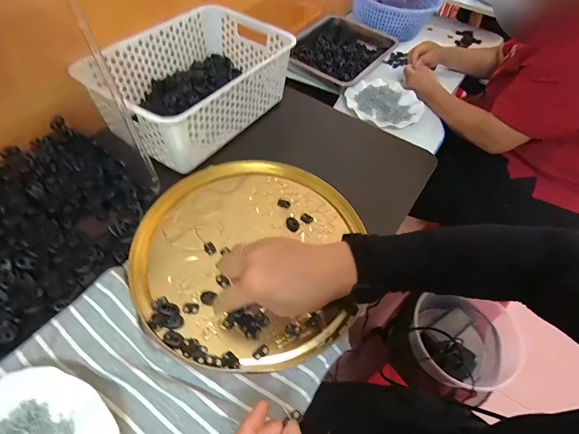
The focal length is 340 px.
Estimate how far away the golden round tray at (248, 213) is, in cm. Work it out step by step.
Opposite edges: (136, 230), (365, 230)
True span ≈ 29.8 cm
Span in pixels = 365 - 136 = 229 px
Distance = focal length × true span / span in pixels = 340 × 29.8 / 229 = 44.2 cm
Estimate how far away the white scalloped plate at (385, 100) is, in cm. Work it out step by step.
Opposite edges: (346, 89), (418, 120)
True span ≈ 19.1 cm
Span in pixels = √((418 - 346)² + (120 - 89)²) = 78 px
Distance = focal length × true span / span in pixels = 340 × 19.1 / 78 = 83.3 cm
